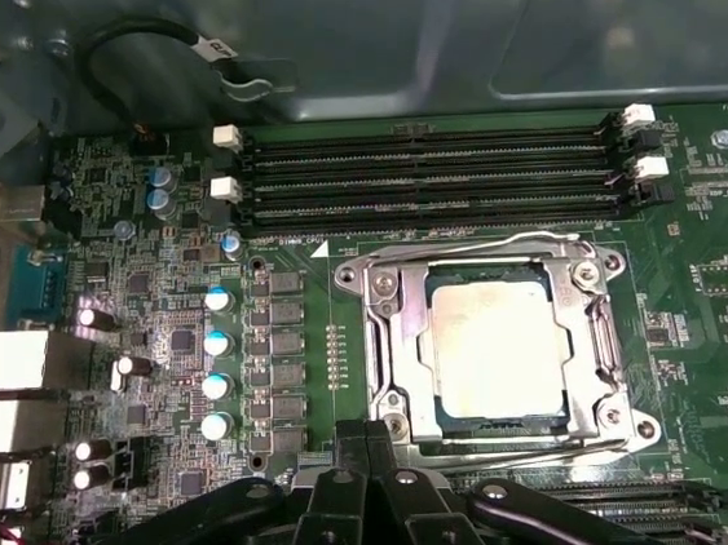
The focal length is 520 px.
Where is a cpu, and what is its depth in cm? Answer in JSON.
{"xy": [497, 349], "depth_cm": 16.6}
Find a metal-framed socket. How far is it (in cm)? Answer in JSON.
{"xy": [389, 314], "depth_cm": 17.4}
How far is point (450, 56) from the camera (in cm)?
17.1
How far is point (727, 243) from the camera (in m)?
0.182
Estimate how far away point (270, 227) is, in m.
0.186
